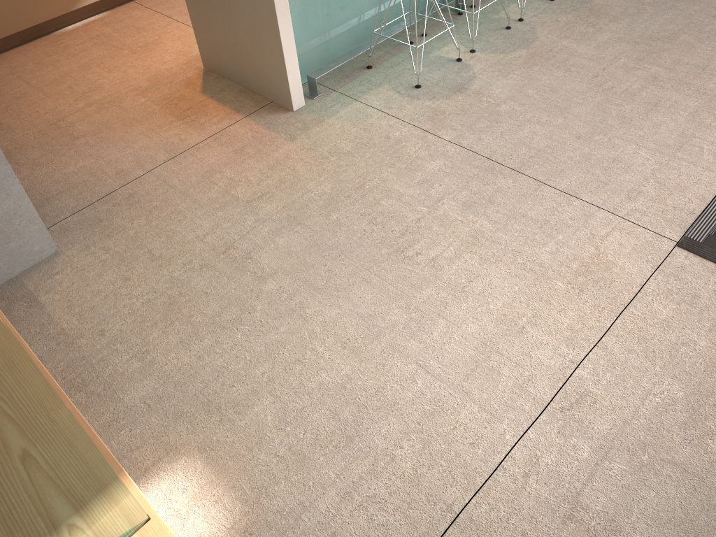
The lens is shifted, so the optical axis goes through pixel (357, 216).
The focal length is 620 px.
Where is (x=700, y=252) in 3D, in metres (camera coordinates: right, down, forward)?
(1.23, 0.13, 2.22)

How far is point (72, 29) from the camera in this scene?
4.15 meters

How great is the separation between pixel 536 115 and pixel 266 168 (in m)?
1.30

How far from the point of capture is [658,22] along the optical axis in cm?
354

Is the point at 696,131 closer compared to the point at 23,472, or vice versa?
the point at 23,472

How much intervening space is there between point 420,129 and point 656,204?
1.08 m

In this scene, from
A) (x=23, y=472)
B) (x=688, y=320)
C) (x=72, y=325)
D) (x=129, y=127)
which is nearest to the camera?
(x=23, y=472)

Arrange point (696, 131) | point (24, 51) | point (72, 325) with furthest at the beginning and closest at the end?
point (24, 51)
point (696, 131)
point (72, 325)

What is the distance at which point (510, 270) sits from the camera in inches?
87.8

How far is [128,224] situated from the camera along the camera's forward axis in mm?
2599

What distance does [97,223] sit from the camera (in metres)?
2.62

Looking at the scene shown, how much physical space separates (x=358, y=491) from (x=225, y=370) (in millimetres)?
597

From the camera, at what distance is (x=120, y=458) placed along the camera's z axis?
181 cm

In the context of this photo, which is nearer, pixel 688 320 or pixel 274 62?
pixel 688 320

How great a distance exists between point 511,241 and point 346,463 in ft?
3.43

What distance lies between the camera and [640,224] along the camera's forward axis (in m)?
2.35

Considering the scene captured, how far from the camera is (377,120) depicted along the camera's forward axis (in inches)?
119

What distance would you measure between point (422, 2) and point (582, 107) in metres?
1.33

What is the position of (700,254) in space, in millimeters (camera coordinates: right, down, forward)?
(1224, 137, 2209)

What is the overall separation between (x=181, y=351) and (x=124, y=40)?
8.59ft

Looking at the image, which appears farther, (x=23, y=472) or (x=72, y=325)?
(x=72, y=325)

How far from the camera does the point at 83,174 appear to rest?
290cm

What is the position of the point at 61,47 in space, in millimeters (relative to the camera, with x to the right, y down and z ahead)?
(-1898, -1086, 3960)
